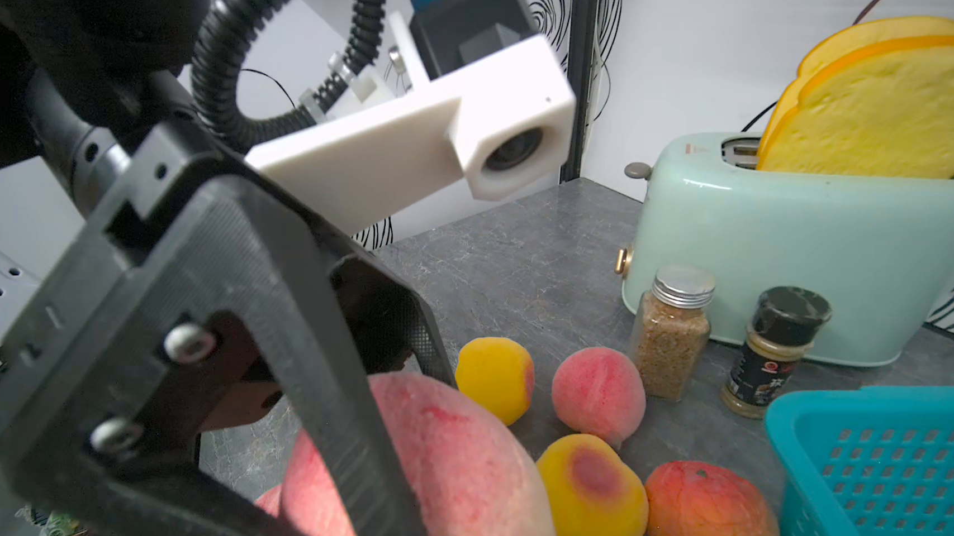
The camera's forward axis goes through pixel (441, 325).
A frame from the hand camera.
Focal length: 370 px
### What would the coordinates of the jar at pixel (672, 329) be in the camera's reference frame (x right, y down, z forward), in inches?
(7.6, 0.2, 12.0)

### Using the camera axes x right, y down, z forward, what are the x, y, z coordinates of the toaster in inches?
(13.0, -2.2, 11.0)

